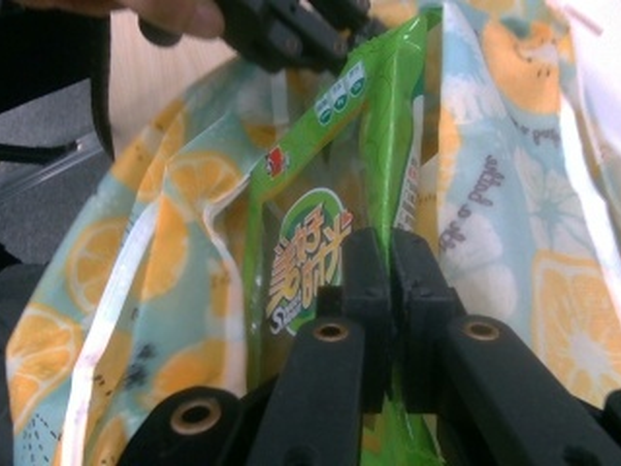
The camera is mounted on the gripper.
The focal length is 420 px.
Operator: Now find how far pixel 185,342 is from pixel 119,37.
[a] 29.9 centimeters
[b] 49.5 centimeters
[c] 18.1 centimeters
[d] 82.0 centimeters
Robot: [a]
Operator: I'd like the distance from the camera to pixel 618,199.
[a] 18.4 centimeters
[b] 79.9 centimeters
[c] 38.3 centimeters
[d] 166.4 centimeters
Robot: [a]
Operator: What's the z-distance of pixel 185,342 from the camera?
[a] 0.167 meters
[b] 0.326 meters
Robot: [a]
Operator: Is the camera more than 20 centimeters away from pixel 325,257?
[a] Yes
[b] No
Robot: [b]
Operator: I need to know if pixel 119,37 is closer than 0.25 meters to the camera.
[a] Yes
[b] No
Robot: [b]
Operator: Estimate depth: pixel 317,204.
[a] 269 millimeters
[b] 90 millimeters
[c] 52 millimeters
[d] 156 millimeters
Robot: [d]
